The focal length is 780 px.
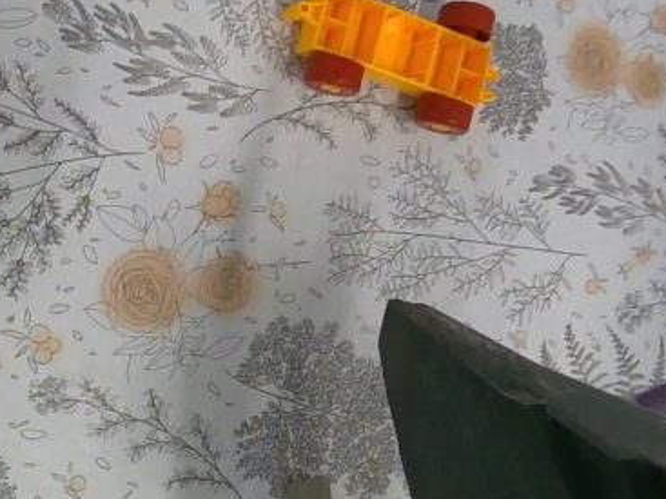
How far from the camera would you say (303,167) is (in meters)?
0.39

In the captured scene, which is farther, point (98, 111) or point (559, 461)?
point (98, 111)

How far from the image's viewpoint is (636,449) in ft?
0.28

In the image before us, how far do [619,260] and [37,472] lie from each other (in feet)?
1.14

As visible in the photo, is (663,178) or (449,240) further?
(663,178)

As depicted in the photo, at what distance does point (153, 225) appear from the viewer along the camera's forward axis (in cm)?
35.2

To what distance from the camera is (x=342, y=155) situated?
39.8 cm

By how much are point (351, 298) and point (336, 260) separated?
0.070ft

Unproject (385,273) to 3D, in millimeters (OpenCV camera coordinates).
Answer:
(25, 12, 416)

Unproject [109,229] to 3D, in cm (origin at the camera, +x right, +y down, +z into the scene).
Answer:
(-10.1, -0.9, 34.2)

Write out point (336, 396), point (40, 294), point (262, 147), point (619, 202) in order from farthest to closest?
point (619, 202)
point (336, 396)
point (262, 147)
point (40, 294)

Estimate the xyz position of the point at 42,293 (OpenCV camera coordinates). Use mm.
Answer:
(-128, 20, 330)

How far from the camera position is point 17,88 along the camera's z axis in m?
0.32

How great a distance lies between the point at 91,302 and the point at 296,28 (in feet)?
0.54

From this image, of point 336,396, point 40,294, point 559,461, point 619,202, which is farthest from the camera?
point 619,202

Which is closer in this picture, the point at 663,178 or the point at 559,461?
the point at 559,461

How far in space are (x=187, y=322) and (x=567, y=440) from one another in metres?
0.29

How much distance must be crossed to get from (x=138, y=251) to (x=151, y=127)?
5.7cm

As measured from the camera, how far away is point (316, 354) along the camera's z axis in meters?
0.40

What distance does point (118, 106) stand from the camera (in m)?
0.34

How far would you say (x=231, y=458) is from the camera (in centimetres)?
38.2

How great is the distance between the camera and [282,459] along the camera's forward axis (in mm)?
395

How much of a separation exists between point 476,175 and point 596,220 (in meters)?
0.09
